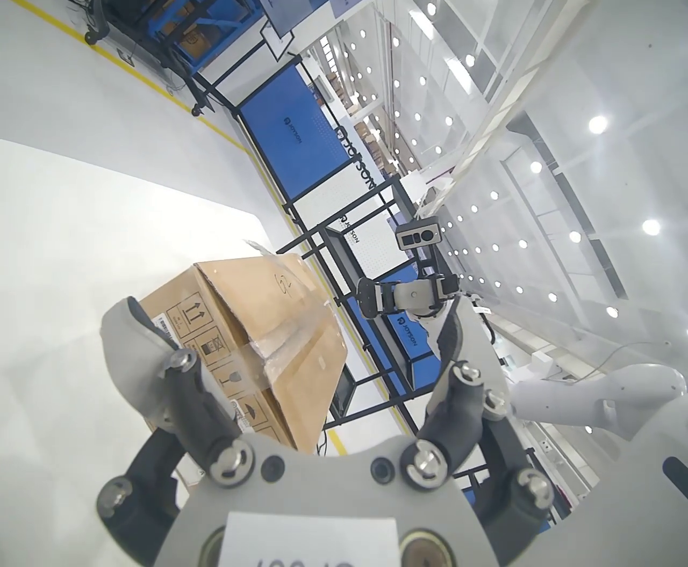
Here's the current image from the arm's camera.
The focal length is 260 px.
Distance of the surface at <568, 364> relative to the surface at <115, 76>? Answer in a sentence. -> The straight-line distance between the surface at <115, 76> and the surface at <568, 364> is 700 cm.
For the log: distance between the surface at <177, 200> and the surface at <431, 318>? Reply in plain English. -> Straight-line distance, the surface at <177, 200> to the surface at <431, 318>: 55 cm.
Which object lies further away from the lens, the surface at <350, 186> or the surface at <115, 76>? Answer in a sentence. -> For the surface at <350, 186> versus the surface at <115, 76>, the deeper object is the surface at <350, 186>.
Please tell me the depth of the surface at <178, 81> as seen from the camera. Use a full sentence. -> The camera's distance to the surface at <178, 81> comes out to 235 cm.
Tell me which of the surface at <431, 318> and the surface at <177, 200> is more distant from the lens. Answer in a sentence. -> Between the surface at <431, 318> and the surface at <177, 200>, the one lying at greater depth is the surface at <177, 200>.
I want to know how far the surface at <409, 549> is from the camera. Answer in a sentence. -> The distance between the lens and the surface at <409, 549> is 4 cm.
